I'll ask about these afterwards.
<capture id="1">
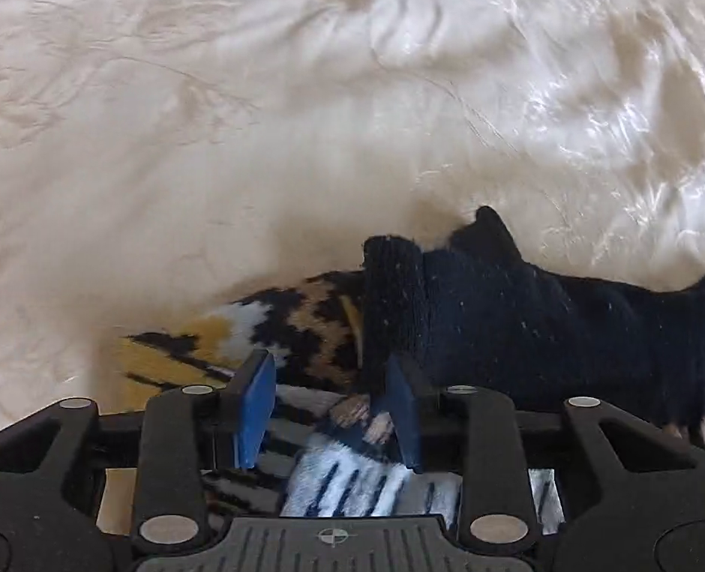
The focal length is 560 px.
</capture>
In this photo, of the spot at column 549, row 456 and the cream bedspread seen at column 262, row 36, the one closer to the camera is the spot at column 549, row 456.
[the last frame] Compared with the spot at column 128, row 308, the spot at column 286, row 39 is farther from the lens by 0.093 metres.
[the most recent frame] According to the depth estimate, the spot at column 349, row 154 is 0.252 metres from the camera.
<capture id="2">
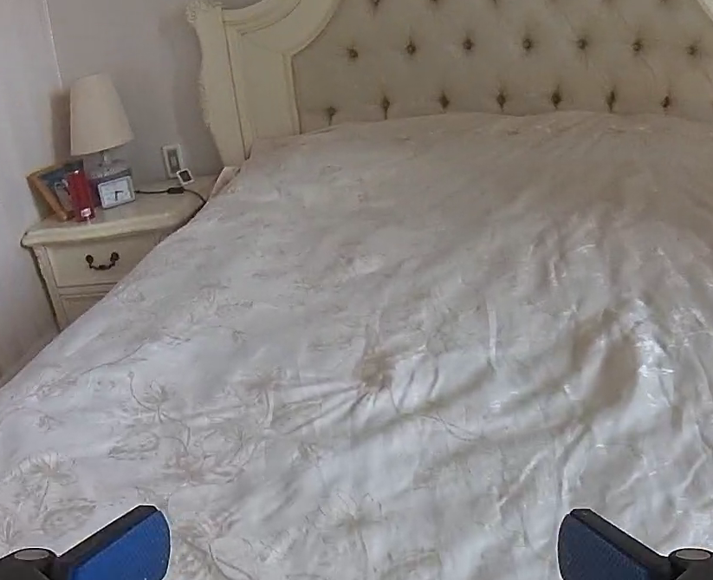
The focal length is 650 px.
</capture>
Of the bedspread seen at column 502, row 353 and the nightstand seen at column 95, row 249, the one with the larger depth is the nightstand.
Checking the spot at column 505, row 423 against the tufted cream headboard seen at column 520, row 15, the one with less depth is the spot at column 505, row 423.
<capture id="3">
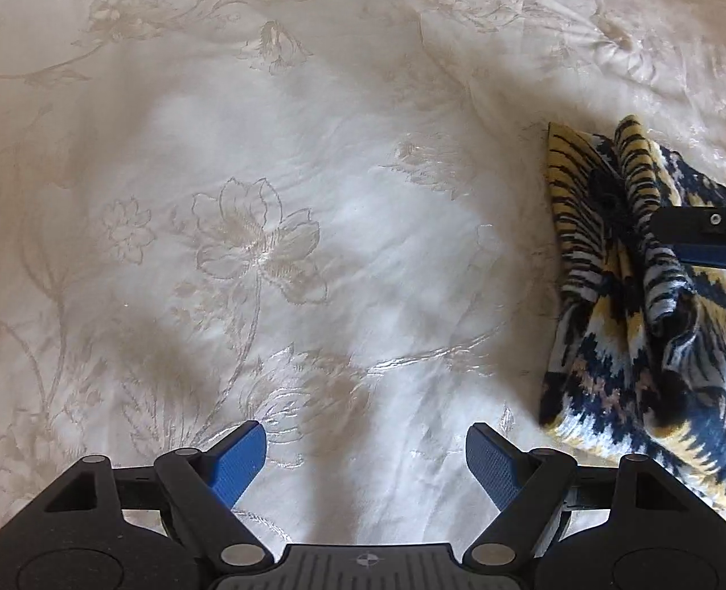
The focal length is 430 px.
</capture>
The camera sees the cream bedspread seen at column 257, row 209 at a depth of 0.206 metres.
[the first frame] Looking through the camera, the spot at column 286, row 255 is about 0.218 metres away.
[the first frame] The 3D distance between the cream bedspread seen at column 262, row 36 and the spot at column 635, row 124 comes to 0.255 metres.
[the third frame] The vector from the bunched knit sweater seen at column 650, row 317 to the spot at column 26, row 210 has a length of 0.331 metres.
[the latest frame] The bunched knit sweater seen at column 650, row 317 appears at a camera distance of 0.192 metres.
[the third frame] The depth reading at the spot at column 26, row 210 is 0.161 metres.
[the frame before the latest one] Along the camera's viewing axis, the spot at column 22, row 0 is 1.709 metres out.
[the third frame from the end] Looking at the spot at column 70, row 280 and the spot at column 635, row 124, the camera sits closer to the spot at column 70, row 280.
